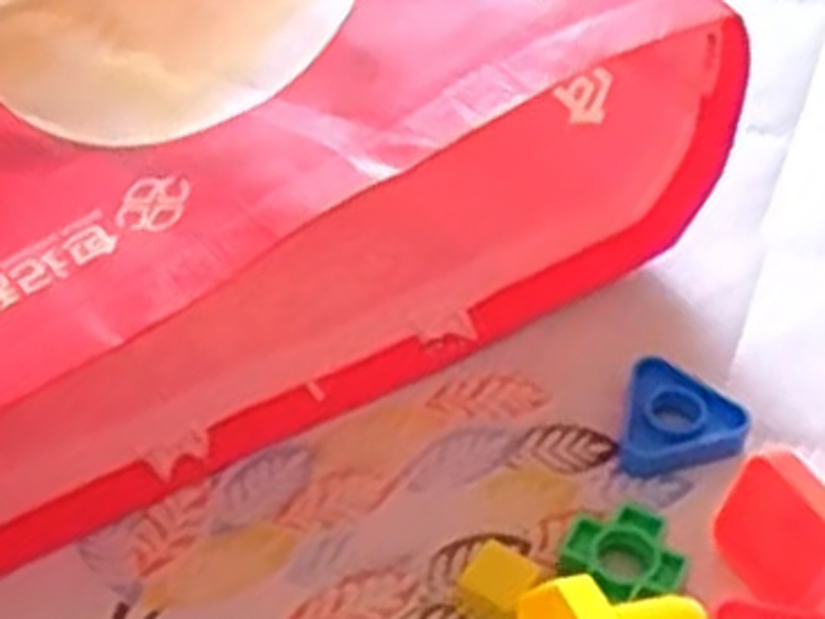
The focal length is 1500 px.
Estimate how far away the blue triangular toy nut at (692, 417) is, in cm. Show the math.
Edge pixels: (622, 422), (750, 422)
Real size: about 4.6 cm
Size in the image = 750 - 622 = 128 px
Distance = focal length * real size / size in the image = 1500 * 4.6 / 128 = 53.9 cm
